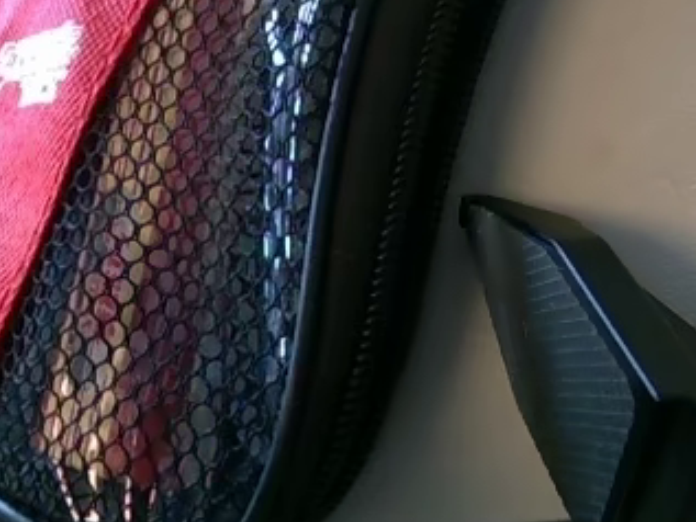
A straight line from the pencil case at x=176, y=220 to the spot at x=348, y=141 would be 36mm long.
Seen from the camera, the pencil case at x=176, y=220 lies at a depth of 150mm.
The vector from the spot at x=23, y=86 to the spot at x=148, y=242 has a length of 60mm.
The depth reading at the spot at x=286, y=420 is 135mm.
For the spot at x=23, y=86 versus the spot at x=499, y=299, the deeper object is the spot at x=23, y=86.
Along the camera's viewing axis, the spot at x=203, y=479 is 142mm out.
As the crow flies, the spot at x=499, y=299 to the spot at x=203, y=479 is 56mm.
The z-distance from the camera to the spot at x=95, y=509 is 150mm.
